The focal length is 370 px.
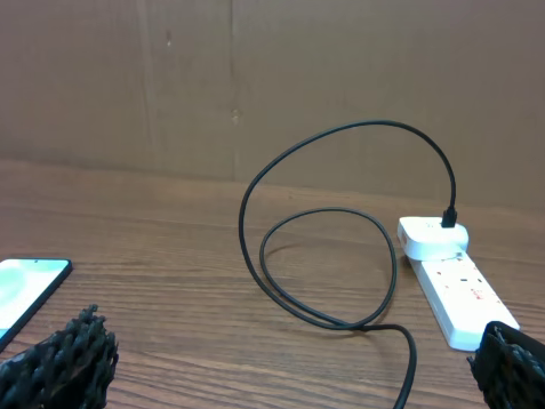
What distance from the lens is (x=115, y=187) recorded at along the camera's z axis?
0.614m

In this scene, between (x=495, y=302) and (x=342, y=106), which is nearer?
(x=495, y=302)

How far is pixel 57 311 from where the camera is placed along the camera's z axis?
0.362 meters

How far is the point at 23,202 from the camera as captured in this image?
0.561m

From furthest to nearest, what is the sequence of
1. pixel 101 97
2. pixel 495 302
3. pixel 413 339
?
pixel 101 97 → pixel 495 302 → pixel 413 339

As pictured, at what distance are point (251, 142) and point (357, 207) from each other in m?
0.200

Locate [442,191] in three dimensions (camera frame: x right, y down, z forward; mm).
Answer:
(282, -22, 593)

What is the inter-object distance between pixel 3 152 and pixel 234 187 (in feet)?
1.479

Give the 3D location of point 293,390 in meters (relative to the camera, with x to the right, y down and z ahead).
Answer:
(0.016, 0.142, 0.284)

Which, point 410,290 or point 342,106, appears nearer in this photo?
point 410,290

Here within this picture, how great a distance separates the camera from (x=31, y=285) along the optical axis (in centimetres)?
38.1

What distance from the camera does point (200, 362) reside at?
30.7cm

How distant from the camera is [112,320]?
1.151ft

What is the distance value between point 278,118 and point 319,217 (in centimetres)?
17.4

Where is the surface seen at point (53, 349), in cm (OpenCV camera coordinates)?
(-4.4, 2.9, 7.8)

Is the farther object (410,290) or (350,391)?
(410,290)

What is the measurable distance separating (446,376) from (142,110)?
569mm

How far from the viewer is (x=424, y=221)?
16.33 inches

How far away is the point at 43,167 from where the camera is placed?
686 mm

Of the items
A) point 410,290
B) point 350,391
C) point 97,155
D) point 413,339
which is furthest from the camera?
point 97,155

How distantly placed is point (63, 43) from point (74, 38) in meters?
0.024

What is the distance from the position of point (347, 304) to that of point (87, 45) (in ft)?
1.811

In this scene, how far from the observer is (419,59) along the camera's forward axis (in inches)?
20.07
